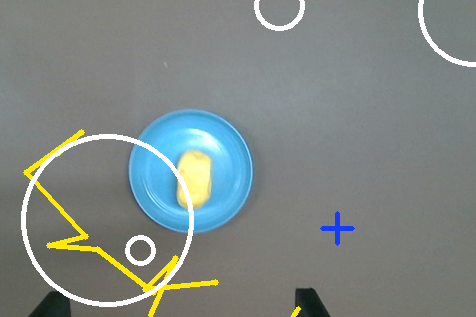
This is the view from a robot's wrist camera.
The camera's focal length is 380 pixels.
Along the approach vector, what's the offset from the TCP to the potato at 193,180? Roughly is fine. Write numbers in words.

Four hundred seventeen millimetres

